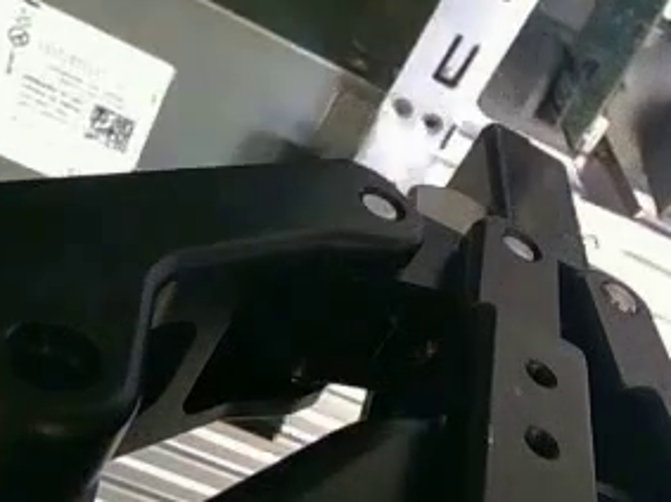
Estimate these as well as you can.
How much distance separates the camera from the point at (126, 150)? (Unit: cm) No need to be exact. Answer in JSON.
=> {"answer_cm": 23}
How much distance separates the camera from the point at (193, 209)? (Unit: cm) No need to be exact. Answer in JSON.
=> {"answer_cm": 10}
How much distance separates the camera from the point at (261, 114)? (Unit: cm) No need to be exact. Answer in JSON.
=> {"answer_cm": 22}
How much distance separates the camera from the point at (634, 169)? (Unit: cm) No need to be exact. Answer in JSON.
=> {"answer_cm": 38}
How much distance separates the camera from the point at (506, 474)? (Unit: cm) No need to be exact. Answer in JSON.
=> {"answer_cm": 7}
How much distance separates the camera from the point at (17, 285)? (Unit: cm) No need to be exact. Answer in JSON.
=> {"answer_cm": 8}
